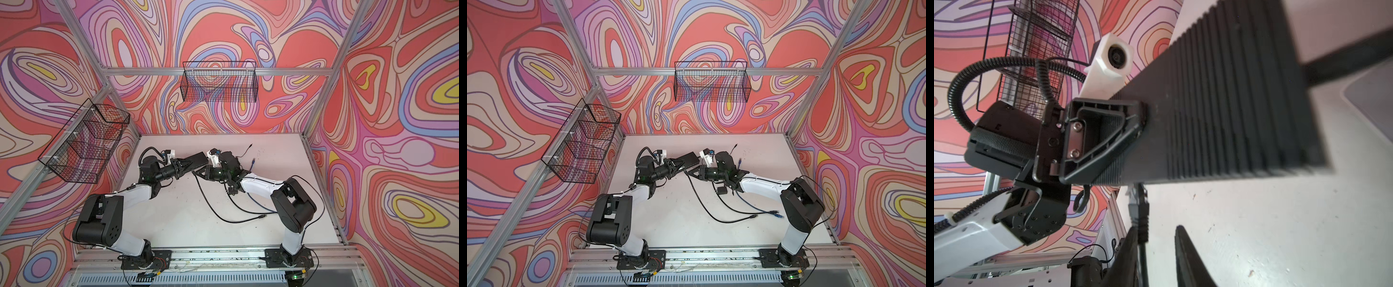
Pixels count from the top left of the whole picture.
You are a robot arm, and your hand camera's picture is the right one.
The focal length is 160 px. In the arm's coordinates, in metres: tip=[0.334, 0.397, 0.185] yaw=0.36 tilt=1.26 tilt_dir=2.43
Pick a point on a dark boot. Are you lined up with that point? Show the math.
Dark boot: pixel (1140, 218)
Going straight down, the gripper lands at: (1280, 237)
Offset right in the image: about -0.004 m
Offset up in the image: about 0.009 m
Image right, in the arm's axes = (cos(yaw), sin(yaw)) = (cos(0.36), sin(0.36)) = (0.936, 0.352)
Image up, in the arm's axes = (-sin(yaw), cos(yaw)) = (-0.352, 0.936)
Move = offset right * image right + offset up * image up = -0.004 * (0.936, 0.352) + 0.009 * (-0.352, 0.936) = (-0.007, 0.007) m
New position = tip + move = (0.334, 0.397) + (-0.007, 0.007) = (0.327, 0.404) m
Distance to move = sqrt((-0.007)^2 + 0.007^2) = 0.010 m
Lined up (within 0.02 m)? 0.010 < 0.02, so yes
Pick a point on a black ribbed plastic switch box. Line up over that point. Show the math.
Black ribbed plastic switch box: pixel (1220, 99)
Going straight down, the gripper lands at: (1280, 237)
Offset right in the image: about 0.066 m (as if seen from straight overhead; perspective puts the point's pixel left of the landing spot)
Offset up in the image: about 0.040 m
Image right, in the arm's axes = (cos(yaw), sin(yaw)) = (cos(0.36), sin(0.36)) = (0.936, 0.352)
Image up, in the arm's axes = (-sin(yaw), cos(yaw)) = (-0.352, 0.936)
Move = offset right * image right + offset up * image up = 0.066 * (0.936, 0.352) + 0.040 * (-0.352, 0.936) = (0.048, 0.061) m
New position = tip + move = (0.334, 0.397) + (0.048, 0.061) = (0.382, 0.458) m
Distance to move = sqrt(0.048^2 + 0.061^2) = 0.078 m
Already lined up (within 0.02 m)? 0.078 >= 0.02, so no
